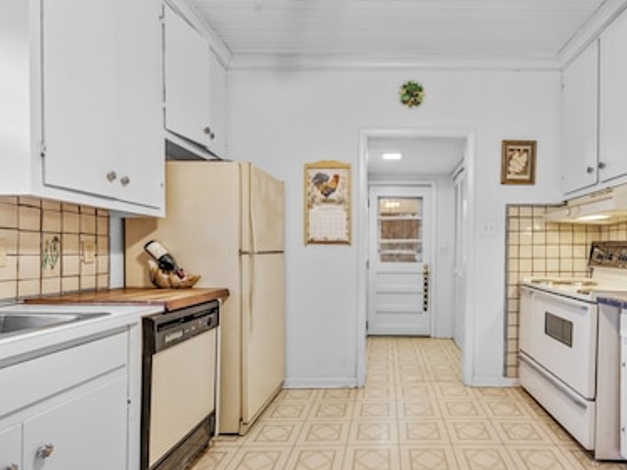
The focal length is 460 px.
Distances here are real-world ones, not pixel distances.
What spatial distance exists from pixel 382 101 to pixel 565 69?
4.36ft

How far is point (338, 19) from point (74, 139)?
1786 millimetres

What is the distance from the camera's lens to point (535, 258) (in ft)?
10.5

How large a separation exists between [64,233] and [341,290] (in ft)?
5.77

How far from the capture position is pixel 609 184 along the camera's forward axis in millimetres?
2461

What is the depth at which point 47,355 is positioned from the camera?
1340 millimetres

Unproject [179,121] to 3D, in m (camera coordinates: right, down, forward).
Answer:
(-0.69, -0.60, 2.69)

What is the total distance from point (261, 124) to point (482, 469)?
2708mm

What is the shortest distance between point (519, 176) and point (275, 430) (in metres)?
2.43

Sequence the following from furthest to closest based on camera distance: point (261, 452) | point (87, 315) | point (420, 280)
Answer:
1. point (420, 280)
2. point (261, 452)
3. point (87, 315)

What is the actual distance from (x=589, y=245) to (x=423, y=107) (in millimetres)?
1603

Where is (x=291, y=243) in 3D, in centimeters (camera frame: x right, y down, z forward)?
(-13, 7, 343)

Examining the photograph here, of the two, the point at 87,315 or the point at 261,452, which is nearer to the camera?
the point at 87,315

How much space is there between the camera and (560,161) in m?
3.17

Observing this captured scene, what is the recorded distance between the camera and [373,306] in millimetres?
5580

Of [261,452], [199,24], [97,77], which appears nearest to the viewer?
[97,77]

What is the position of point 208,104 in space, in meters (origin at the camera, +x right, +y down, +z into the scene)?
(-0.62, -0.79, 3.07)

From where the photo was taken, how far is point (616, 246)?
2706mm

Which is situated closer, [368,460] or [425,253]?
[368,460]

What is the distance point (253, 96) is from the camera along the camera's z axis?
3.54m

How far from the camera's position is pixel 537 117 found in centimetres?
325

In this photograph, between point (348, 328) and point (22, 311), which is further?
point (348, 328)

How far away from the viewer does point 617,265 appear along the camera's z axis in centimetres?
264
